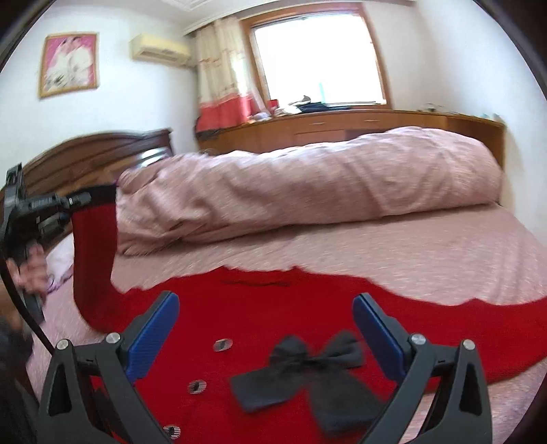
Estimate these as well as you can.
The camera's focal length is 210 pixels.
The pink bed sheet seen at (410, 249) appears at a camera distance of 33.0 centimeters.
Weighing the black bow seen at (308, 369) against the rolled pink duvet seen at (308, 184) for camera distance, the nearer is the black bow.
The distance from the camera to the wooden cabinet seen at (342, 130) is 177.3 centimeters.
